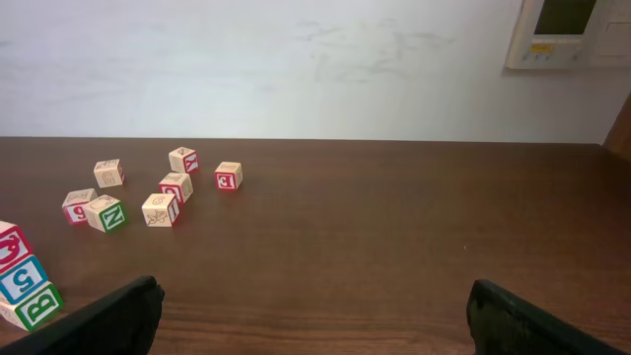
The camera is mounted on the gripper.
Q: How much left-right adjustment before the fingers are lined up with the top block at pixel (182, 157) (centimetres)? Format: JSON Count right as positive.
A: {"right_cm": -20}
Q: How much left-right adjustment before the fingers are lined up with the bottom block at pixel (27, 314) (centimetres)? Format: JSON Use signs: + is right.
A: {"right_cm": -24}
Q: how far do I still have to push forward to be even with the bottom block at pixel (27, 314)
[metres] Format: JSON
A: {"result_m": 0.12}
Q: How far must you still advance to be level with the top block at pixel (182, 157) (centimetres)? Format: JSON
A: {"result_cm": 38}
